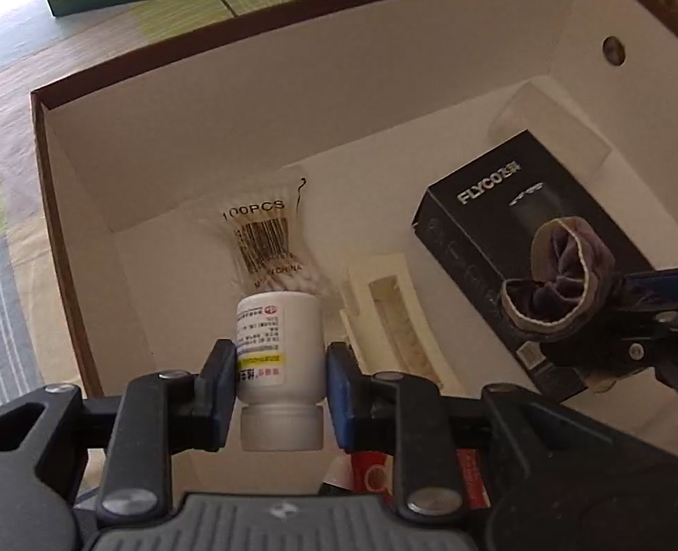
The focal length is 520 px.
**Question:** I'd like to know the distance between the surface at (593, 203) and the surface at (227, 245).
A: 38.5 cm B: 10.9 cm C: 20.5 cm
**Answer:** C

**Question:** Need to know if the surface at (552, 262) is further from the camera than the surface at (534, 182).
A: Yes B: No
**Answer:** B

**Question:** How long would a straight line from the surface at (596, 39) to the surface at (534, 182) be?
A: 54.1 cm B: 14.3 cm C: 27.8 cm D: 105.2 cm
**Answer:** B

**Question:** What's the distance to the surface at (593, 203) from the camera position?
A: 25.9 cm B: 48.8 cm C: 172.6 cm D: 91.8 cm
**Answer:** A

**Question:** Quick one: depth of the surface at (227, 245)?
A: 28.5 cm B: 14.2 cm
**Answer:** A

